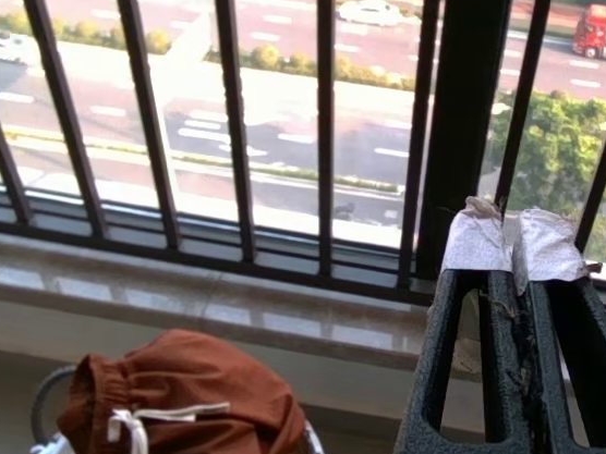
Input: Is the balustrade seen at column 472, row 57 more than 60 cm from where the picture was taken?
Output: yes
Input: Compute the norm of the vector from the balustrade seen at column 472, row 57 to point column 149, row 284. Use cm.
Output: I'd say 66.9 cm.
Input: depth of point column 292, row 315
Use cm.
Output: Estimated at 118.8 cm.
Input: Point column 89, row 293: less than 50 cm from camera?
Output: no
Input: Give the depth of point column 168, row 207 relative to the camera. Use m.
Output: Looks like 1.168 m.
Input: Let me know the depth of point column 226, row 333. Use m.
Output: Roughly 1.198 m.
